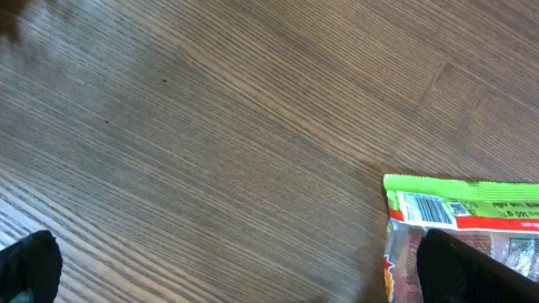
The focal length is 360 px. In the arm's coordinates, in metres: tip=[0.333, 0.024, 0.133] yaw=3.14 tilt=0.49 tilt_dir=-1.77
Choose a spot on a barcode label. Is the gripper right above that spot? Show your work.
Barcode label: at (426, 211)
Going straight down, the gripper lands at: (216, 178)
Error right in the picture ≈ 0.147 m
Error up in the picture ≈ -0.024 m
Picture right, in the arm's axes = (cos(yaw), sin(yaw)) = (cos(3.14), sin(3.14)) = (-1.000, 0.002)
Picture up, in the arm's axes = (-sin(yaw), cos(yaw)) = (-0.002, -1.000)
Move = error right × picture right + error up × picture up = 0.147 × (-1.000, 0.002) + (-0.024) × (-0.002, -1.000) = (-0.147, 0.024) m
Target = tip + move = (0.333, 0.024) + (-0.147, 0.024) = (0.186, 0.048) m
Distance to move = √((-0.147)² + 0.024²) = 0.149 m
Lined up (within 0.02 m)? 0.149 ≥ 0.02, so no
